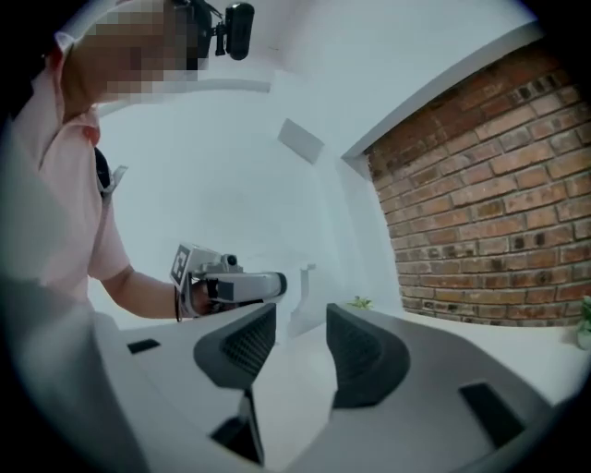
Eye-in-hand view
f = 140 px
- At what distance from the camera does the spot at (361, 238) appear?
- 55.3 cm
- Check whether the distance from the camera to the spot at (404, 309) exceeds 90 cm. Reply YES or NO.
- NO
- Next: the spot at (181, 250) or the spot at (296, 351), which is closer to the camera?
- The spot at (181, 250)
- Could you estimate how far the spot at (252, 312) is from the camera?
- 7.8 cm
